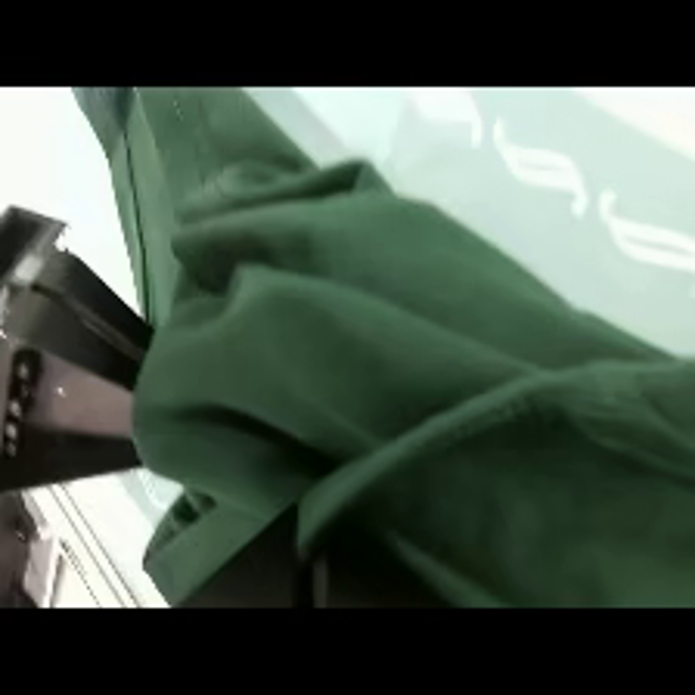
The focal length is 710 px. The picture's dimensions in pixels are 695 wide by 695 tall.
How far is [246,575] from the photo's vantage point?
0.140 meters

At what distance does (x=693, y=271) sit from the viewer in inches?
6.63
